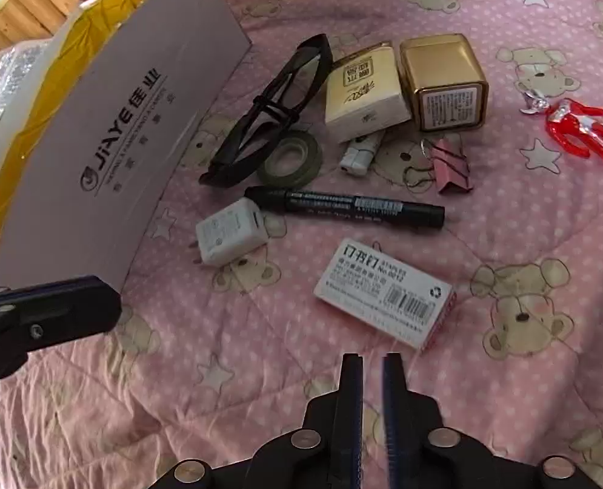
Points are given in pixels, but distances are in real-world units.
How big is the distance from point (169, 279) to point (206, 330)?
5.4 cm

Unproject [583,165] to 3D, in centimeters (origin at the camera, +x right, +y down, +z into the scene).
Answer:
(17.6, -5.5, 18.5)

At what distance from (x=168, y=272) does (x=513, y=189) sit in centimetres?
24.7

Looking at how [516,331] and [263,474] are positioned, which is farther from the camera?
[516,331]

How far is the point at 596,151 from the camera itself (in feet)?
0.592

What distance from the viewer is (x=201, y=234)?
0.816 ft

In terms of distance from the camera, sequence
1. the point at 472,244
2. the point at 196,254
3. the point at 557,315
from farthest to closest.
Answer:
the point at 196,254
the point at 472,244
the point at 557,315

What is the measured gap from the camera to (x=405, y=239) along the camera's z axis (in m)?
0.213

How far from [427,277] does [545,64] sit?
0.663ft

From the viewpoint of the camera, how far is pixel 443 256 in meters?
0.202

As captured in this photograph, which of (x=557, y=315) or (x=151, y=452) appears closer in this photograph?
(x=557, y=315)

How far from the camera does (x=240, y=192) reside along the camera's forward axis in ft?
0.893

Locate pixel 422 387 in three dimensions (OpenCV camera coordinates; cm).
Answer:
(6.3, 7.7, 18.1)

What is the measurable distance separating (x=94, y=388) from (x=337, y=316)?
225 mm

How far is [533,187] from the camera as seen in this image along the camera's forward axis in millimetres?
195

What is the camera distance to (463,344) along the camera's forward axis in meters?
0.181

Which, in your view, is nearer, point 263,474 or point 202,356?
point 263,474

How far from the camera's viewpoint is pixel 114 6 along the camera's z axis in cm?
32.5

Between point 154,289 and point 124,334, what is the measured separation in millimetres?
48

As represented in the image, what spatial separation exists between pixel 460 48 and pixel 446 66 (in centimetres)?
2.0

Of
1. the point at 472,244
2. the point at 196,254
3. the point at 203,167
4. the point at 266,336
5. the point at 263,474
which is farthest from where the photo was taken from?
the point at 203,167

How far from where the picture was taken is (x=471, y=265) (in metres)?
0.194

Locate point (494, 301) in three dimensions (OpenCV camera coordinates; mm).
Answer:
(104, 30, 183)
